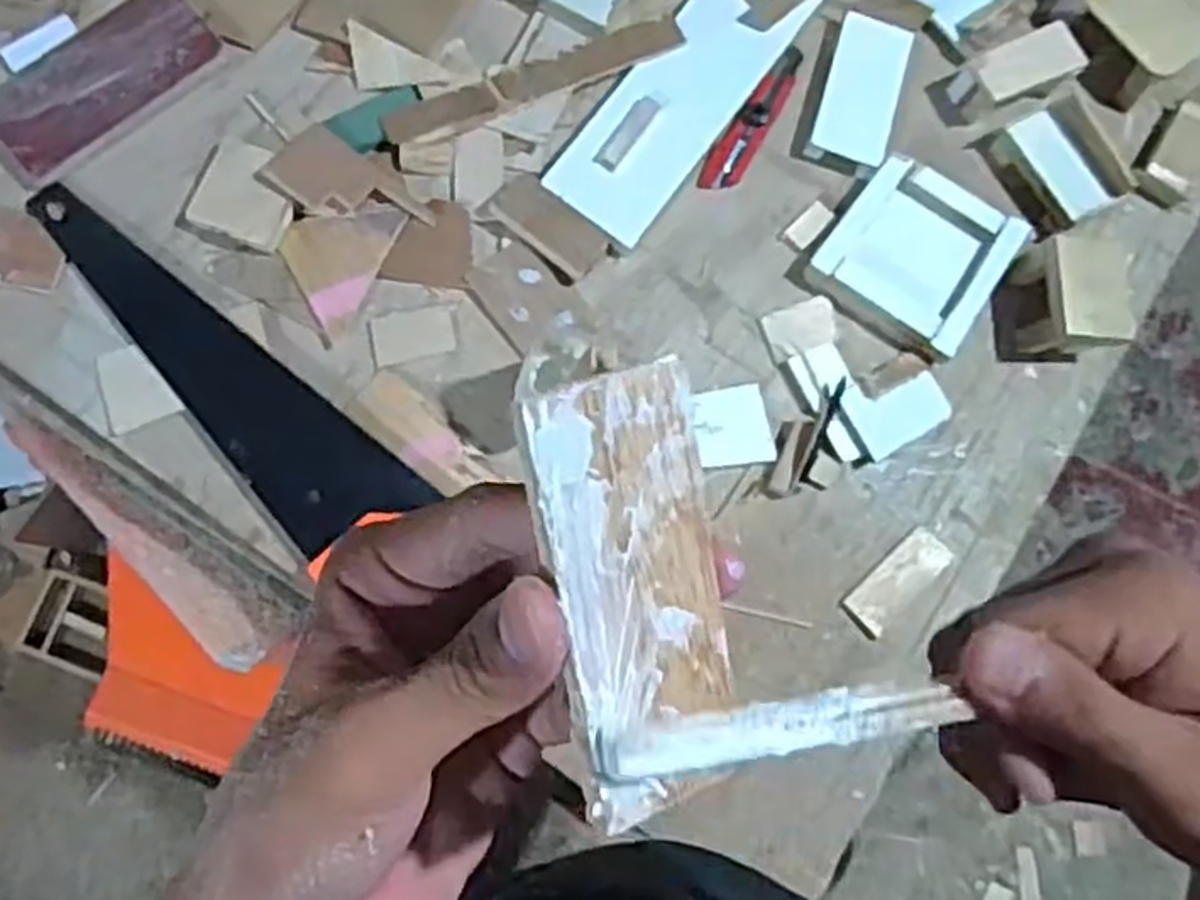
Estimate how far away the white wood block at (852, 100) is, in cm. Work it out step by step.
Edge pixels: (882, 20), (842, 162)
Real size parallel to the image plane ≈ 13.0 cm
Size in pixels = √((882 - 842)² + (162 - 20)²) = 148 px
Focal length ≈ 1020 px
Distance from the camera = focal length × real size / size in pixels = 1020 × 13.0 / 148 = 89.6 cm
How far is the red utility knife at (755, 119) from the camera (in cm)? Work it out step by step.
Edge pixels: (799, 49), (708, 190)
Real size parallel to the image plane ≈ 15.0 cm
Size in pixels = √((799 - 708)² + (190 - 49)²) = 168 px
Distance from the camera = focal length × real size / size in pixels = 1020 × 15.0 / 168 = 91.1 cm
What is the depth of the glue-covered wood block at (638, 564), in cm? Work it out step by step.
Edge pixels: (587, 350), (668, 808)
Real size parallel to the image plane ≈ 9.7 cm
Size in pixels = √((668 - 587)² + (808 - 350)²) = 465 px
Distance from the camera = focal length × real size / size in pixels = 1020 × 9.7 / 465 = 21.3 cm
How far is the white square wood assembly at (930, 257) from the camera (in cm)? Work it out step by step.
Edge pixels: (843, 208), (989, 301)
Real size parallel to the image plane ≈ 14.6 cm
Size in pixels = √((989 - 843)² + (301 - 208)²) = 173 px
Distance from the camera = focal length × real size / size in pixels = 1020 × 14.6 / 173 = 86.1 cm
